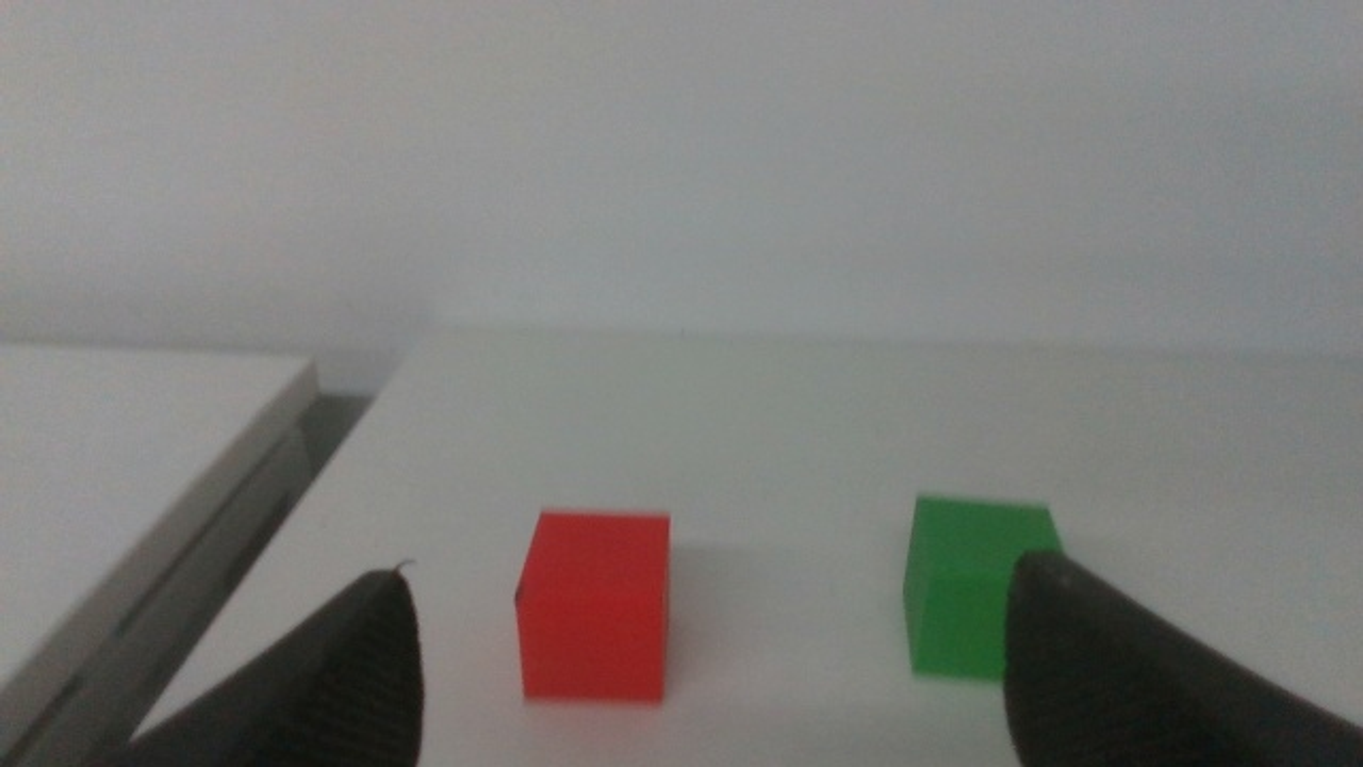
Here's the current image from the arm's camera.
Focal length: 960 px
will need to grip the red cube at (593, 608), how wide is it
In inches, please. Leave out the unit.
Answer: 2.1
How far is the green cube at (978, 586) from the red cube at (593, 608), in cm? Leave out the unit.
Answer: 14.5
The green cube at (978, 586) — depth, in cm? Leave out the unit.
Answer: 36.5
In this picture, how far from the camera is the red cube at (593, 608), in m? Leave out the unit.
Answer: 0.346
